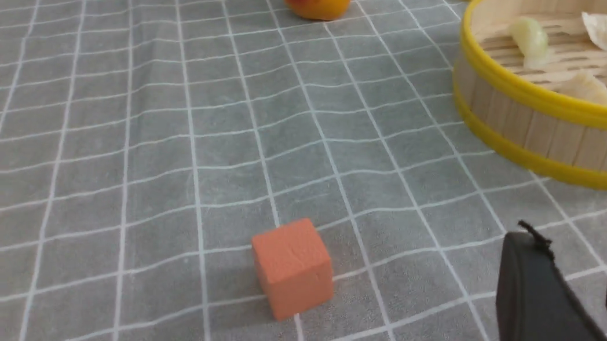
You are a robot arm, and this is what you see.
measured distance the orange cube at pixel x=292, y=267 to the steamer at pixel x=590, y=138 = 21.5cm
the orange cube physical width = 3.9cm
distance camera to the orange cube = 27.6cm
